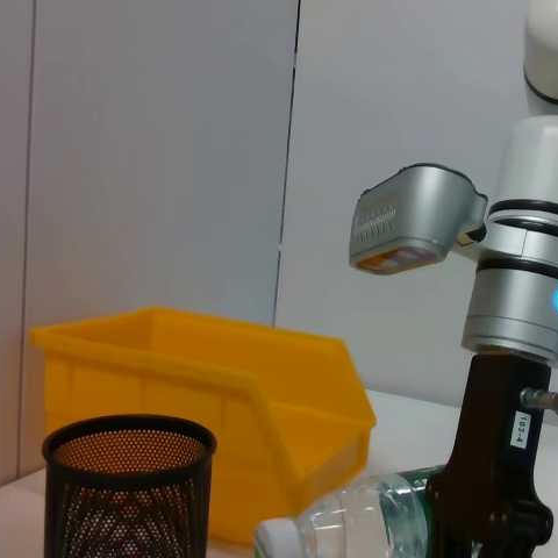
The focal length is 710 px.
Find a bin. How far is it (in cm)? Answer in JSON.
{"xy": [222, 385], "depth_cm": 44.2}
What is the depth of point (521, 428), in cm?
38.6
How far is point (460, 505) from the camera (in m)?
0.394
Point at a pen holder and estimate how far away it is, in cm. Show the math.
Position in the image: (129, 481)
Edges: (45, 486), (209, 486)
Size in pixels = 209 - 45 = 164 px
Real size ~ 7.4 cm
Distance = focal length * real size / size in pixels = 710 * 7.4 / 164 = 32.0 cm
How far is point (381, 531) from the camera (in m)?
0.415
